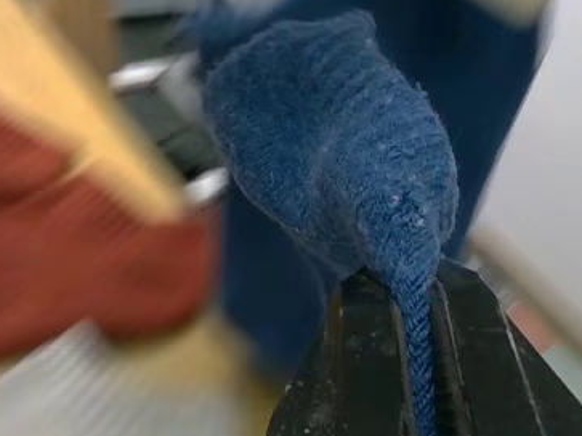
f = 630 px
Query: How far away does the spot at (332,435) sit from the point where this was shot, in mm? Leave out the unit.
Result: 62
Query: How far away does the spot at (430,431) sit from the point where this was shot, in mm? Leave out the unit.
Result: 68
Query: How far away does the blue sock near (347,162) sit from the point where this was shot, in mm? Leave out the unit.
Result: 101
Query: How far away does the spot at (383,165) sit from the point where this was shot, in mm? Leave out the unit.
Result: 95
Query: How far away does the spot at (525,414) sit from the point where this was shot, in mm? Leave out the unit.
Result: 62
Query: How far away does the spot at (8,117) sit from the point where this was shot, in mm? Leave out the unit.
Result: 341
